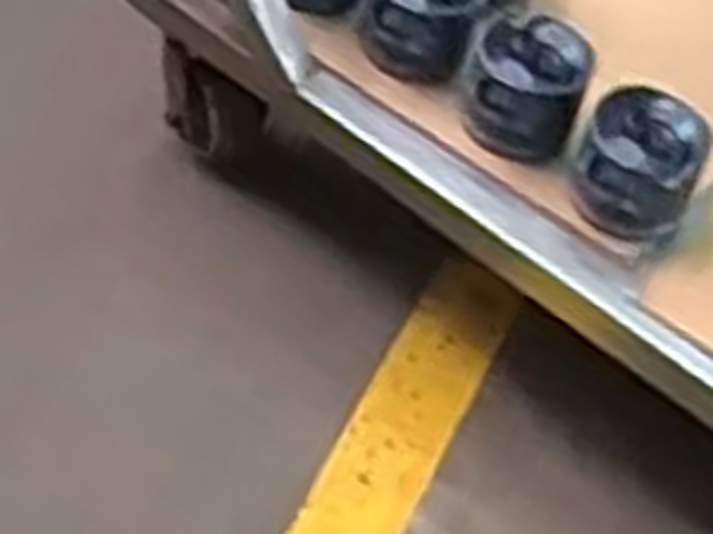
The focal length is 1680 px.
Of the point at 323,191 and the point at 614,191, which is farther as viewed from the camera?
the point at 323,191

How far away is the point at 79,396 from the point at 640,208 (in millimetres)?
457

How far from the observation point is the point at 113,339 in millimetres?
1350

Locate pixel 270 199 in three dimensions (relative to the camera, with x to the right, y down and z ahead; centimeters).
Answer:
(-7.3, -5.8, 143.1)

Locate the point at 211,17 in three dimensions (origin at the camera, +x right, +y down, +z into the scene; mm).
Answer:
(-120, -206, 1381)

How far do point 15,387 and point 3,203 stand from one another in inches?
6.66

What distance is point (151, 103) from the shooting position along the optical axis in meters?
1.46

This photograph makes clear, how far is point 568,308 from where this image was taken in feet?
4.08

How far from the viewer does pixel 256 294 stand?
1381 millimetres

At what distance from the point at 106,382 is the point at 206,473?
0.380 ft

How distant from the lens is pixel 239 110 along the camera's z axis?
56.27 inches

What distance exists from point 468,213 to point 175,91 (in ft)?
1.01

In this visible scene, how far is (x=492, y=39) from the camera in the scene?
4.154 feet

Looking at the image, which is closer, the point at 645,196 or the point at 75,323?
the point at 645,196

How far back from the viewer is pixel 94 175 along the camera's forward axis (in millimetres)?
1421

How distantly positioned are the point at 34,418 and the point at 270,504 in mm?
200

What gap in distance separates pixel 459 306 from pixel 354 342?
0.310 feet

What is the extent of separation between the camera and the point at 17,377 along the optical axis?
132.5 cm

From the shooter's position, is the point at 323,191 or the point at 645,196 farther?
the point at 323,191

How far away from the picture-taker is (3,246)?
137.9 cm

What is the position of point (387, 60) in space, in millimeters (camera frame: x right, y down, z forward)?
(24, -161, 1308)
